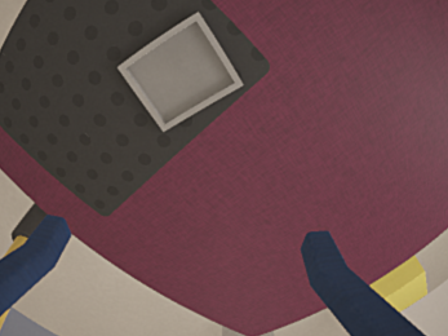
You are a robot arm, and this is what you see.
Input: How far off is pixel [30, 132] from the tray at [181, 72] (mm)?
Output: 247 millimetres
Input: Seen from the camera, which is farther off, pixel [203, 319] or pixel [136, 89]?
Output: pixel [203, 319]
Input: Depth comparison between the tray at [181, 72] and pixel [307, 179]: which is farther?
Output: pixel [307, 179]
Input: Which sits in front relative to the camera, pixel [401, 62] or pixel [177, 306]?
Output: pixel [401, 62]
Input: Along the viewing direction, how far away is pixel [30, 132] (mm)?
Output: 305 millimetres
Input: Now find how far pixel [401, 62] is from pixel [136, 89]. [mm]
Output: 354 millimetres
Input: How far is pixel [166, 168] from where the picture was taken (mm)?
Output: 345 millimetres
